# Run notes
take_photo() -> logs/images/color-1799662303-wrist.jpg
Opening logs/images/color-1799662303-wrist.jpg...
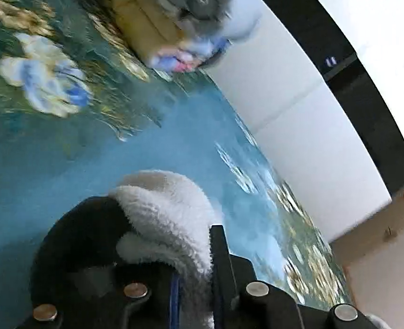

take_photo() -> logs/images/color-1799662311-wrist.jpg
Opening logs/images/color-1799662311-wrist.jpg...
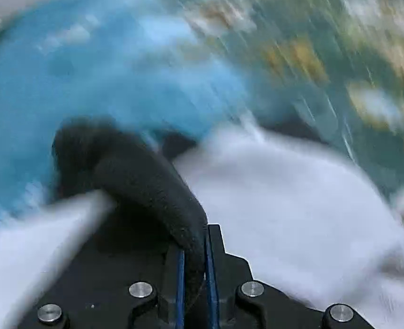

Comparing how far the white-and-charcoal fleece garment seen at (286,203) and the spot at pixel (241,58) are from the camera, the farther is the spot at pixel (241,58).
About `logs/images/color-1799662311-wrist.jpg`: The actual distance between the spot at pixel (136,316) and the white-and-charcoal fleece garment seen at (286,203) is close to 0.15 m.
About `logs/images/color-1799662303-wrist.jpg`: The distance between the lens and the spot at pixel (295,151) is 1.87 m.
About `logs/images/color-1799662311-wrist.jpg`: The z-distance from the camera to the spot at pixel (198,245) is 0.11 m.
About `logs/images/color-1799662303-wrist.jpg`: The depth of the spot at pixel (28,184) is 0.27 m.
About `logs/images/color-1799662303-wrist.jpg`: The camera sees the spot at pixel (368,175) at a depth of 1.83 m.
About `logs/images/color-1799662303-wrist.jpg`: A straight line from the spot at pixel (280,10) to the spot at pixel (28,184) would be 1.77 m long.
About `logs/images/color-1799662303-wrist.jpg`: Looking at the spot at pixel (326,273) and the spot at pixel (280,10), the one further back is the spot at pixel (280,10).
